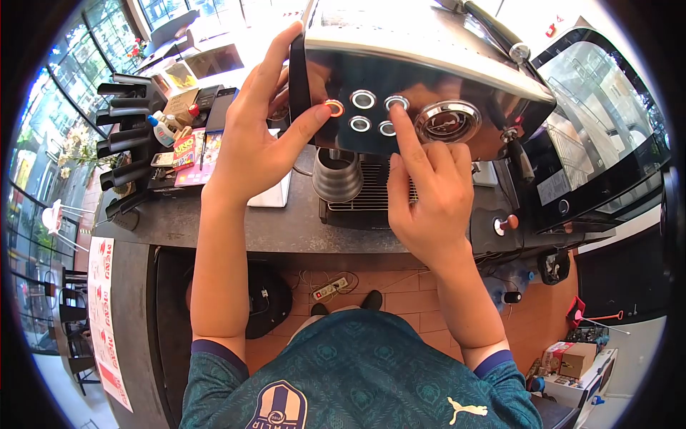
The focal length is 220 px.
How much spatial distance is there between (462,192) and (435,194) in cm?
3.1

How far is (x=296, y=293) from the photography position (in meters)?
1.31

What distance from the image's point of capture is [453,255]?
20.2cm

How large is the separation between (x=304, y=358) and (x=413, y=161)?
0.26 m

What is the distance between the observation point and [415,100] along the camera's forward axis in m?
0.18

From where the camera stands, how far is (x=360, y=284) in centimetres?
135.0

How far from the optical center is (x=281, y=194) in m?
0.55

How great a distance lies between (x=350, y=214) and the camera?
484mm

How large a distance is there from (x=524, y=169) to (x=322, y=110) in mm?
213

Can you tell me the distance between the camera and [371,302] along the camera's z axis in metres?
1.32

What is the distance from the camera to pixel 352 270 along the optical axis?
136.5cm

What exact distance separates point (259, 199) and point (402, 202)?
0.44 meters

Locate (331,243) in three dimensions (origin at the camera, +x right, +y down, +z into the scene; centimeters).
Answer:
(-2.9, 5.4, 57.4)

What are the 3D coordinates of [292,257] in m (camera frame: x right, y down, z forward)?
(-0.313, 0.212, 1.339)

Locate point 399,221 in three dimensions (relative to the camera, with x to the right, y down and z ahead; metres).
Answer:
(0.053, -0.002, 0.201)

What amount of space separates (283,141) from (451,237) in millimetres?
174

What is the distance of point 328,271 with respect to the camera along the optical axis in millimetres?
1369

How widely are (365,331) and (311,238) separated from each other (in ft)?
1.00
